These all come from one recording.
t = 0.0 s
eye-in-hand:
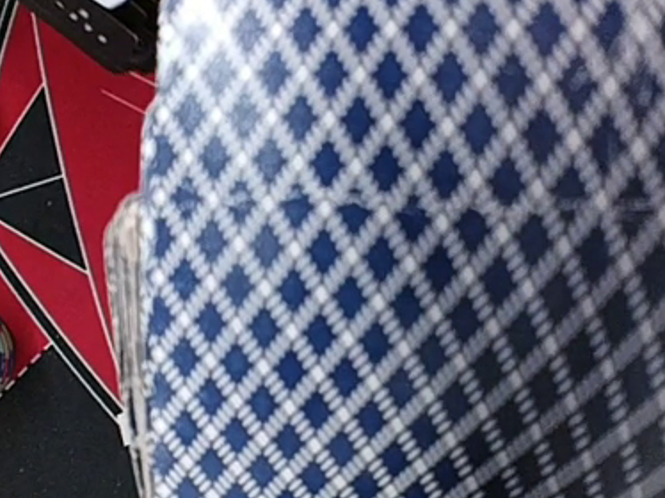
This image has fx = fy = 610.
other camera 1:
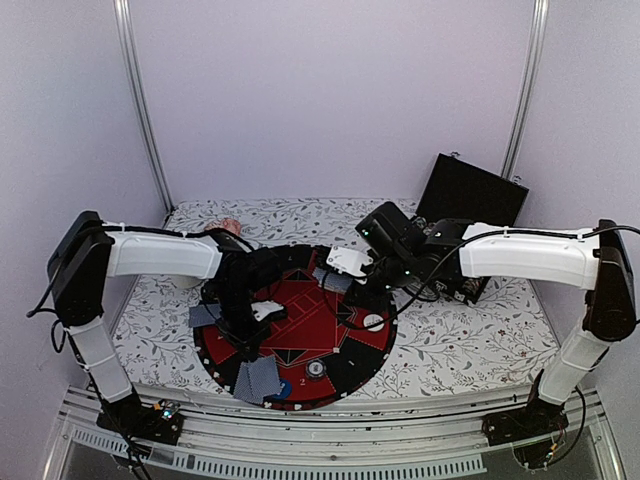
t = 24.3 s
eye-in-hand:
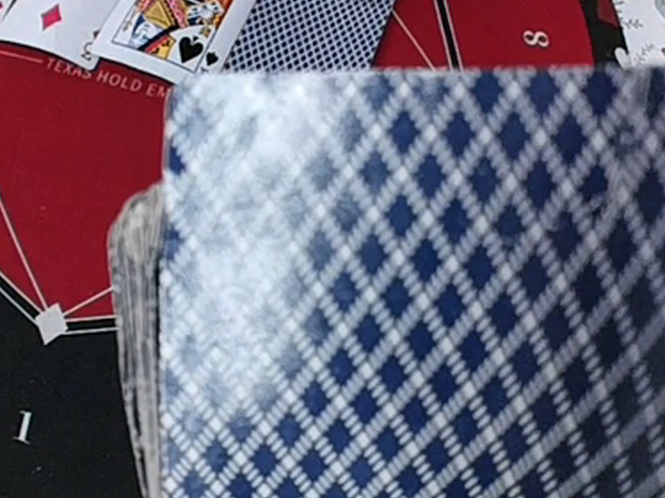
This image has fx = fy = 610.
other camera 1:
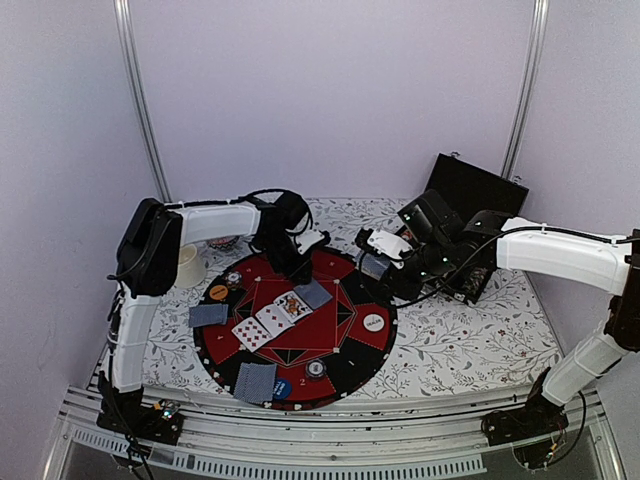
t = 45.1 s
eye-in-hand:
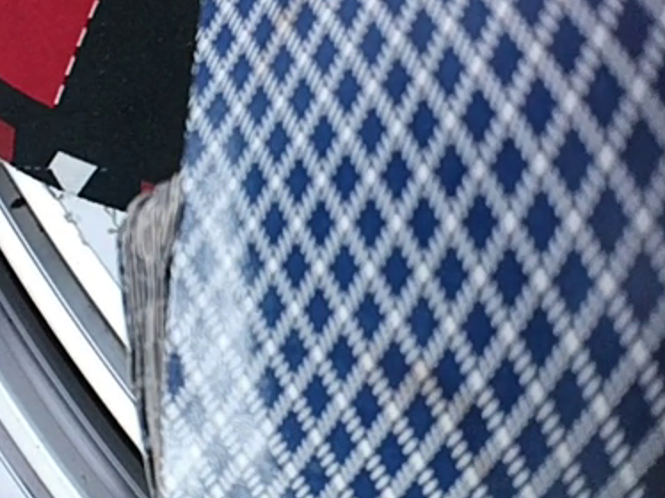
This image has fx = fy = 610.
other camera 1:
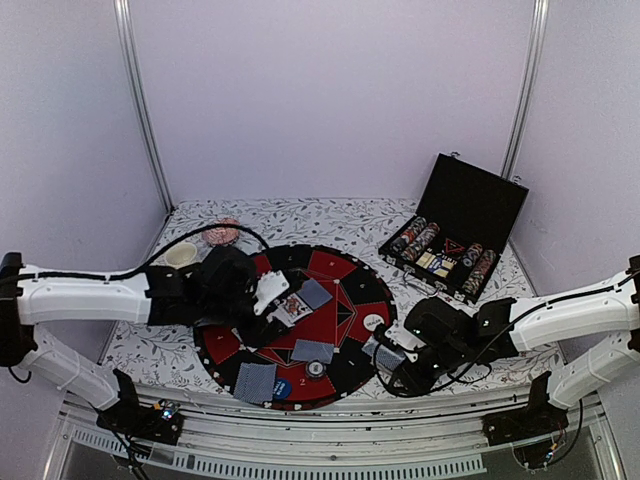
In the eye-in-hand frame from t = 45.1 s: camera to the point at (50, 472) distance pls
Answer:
5.7 inches
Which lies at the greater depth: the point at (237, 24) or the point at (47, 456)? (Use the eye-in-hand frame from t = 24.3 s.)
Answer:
The point at (237, 24)
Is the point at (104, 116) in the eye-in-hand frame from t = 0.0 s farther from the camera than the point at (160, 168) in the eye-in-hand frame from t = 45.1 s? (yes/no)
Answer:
Yes
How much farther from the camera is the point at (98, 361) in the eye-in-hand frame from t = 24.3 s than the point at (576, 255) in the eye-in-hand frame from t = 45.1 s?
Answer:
7.8 inches
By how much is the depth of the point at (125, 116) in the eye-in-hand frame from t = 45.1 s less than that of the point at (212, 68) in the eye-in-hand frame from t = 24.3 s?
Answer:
5.1 inches
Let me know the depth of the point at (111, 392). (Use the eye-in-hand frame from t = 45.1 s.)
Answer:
6.2 inches
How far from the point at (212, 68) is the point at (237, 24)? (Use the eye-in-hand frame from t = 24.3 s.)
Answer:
1.0 inches
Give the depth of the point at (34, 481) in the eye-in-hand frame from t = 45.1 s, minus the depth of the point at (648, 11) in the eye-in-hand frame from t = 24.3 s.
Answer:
-6.3 inches
